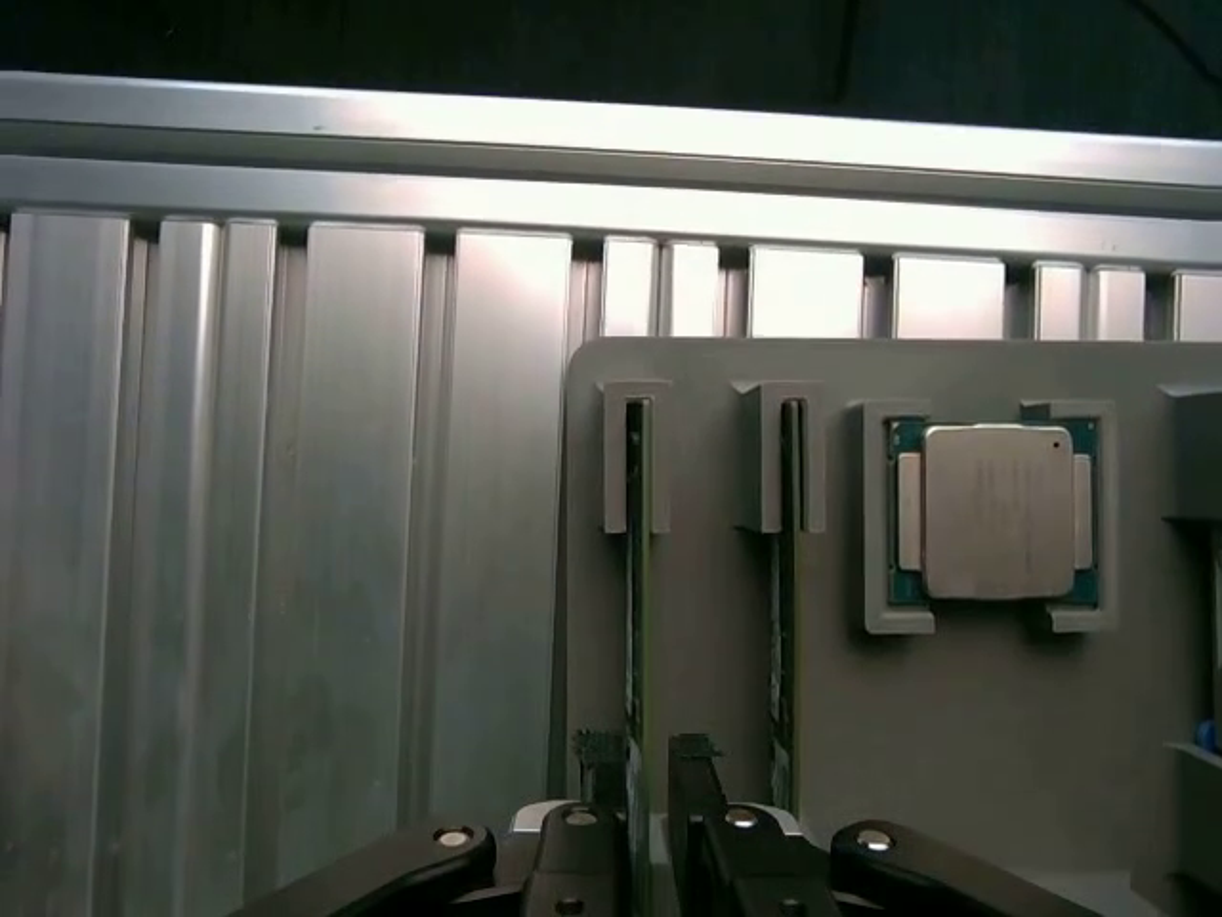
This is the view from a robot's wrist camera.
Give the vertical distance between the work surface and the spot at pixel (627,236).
0.0 cm
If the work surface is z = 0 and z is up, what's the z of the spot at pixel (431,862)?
11.7 cm
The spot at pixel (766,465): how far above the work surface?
2.9 cm
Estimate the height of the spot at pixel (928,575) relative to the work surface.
2.3 cm
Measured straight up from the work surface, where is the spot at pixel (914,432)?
2.0 cm
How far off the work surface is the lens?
20.4 cm
